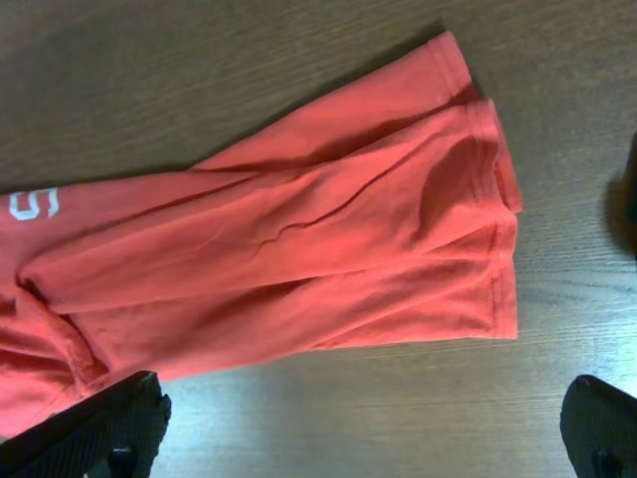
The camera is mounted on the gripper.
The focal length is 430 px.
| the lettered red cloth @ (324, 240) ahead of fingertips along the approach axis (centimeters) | 18.9 |
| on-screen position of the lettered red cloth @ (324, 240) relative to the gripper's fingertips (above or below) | above |
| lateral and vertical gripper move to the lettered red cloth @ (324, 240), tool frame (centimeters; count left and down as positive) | (+2.7, +5.1) |
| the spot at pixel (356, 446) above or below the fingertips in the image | below |
